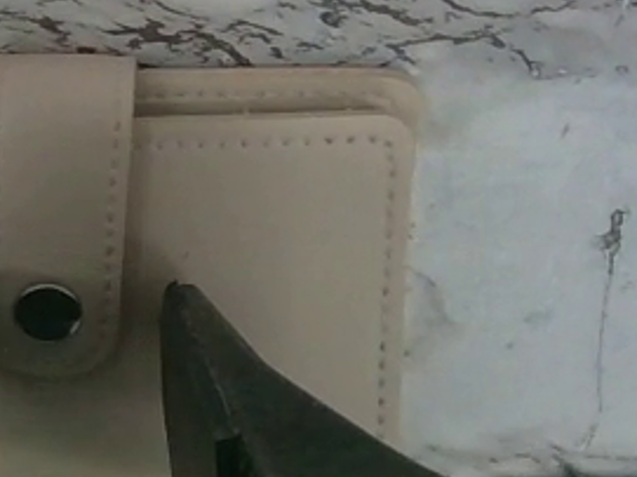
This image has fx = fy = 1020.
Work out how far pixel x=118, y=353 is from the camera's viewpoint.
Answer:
156 millimetres.
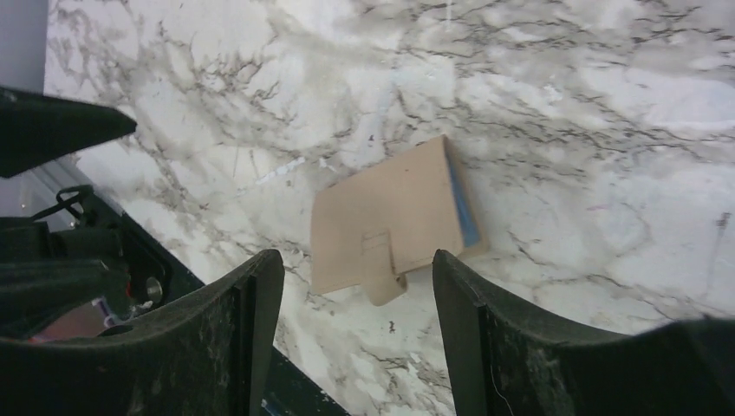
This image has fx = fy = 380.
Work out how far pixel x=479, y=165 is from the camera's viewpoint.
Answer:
226 millimetres.
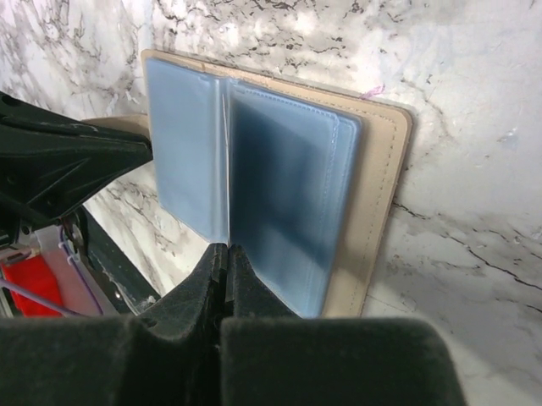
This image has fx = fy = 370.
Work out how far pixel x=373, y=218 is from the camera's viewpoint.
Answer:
134 millimetres.
